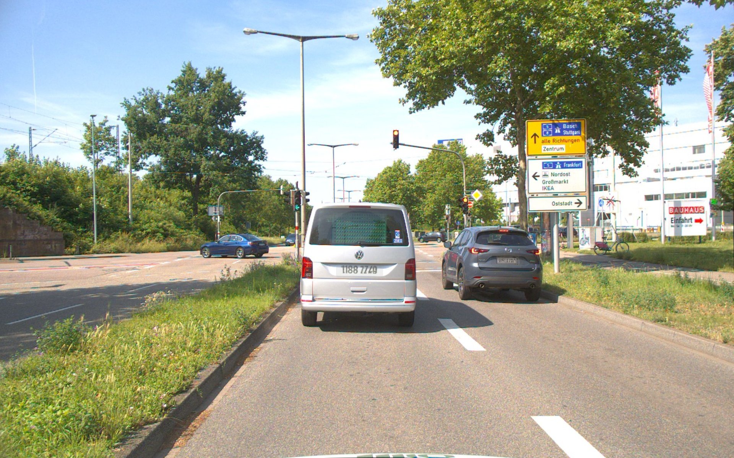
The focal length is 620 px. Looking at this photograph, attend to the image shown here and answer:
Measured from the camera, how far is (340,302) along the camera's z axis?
361 inches

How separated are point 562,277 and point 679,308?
7.01 meters

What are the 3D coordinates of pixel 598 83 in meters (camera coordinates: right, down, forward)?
(8.36, -5.01, 22.85)

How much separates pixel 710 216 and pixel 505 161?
22.0 meters

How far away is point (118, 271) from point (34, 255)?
67.5 feet

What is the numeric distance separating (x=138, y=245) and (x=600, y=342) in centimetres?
4764

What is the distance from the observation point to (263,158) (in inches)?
3134

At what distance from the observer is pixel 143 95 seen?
77484mm

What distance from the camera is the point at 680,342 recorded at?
885 cm

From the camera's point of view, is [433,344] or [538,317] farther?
[538,317]

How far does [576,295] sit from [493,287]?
5.94ft

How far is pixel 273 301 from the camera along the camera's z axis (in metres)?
11.3

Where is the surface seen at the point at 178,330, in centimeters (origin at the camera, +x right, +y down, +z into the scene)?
(-218, 113, 691)

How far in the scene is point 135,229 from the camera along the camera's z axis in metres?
52.7

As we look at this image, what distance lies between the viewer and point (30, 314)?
12.9 m

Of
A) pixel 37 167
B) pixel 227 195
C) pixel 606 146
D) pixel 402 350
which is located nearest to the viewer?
pixel 402 350

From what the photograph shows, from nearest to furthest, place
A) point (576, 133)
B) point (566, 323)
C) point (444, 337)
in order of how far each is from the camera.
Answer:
point (444, 337), point (566, 323), point (576, 133)

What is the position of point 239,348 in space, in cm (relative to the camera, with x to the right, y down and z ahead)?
(-159, 140, 734)

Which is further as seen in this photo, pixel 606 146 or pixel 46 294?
pixel 606 146

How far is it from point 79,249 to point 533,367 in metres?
46.1

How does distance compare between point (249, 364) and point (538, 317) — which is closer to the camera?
point (249, 364)

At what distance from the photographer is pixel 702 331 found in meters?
8.72

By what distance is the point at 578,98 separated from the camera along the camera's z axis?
21.8m
